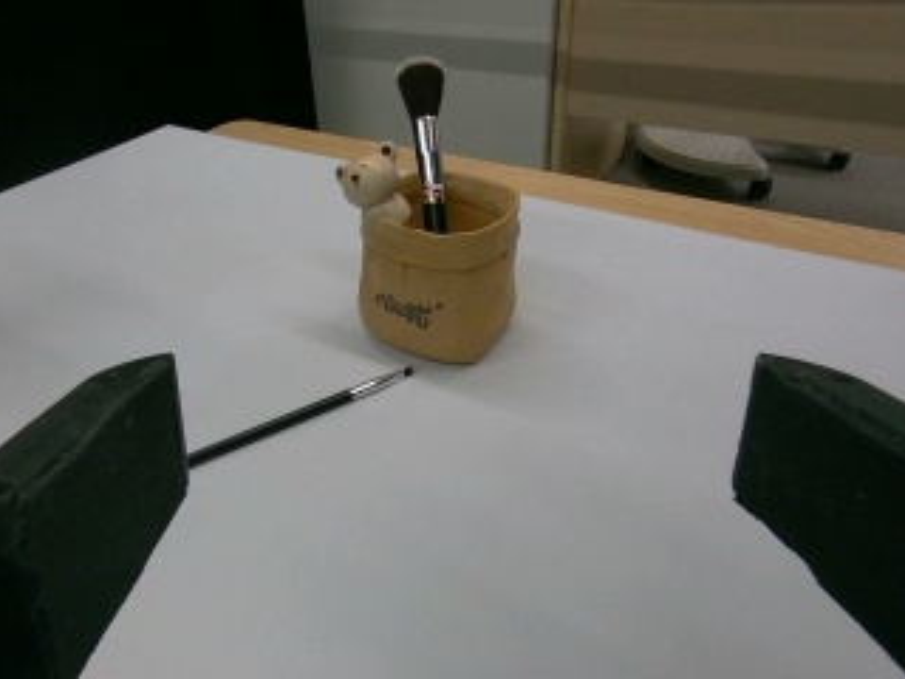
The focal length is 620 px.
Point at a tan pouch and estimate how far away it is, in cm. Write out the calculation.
Position in the image: (436, 284)
Edge pixels: (364, 263), (513, 270)
Size in the image = sqrt((513 - 364)^2 + (270 - 263)^2) = 149 px
True size ≈ 7.4 cm
Distance from the camera = focal length * true size / size in the image = 620 * 7.4 / 149 = 30.8 cm
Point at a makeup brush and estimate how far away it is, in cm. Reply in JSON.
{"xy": [419, 74], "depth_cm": 31.4}
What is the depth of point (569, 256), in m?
0.397
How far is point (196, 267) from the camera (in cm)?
42.2
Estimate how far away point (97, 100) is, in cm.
134.3
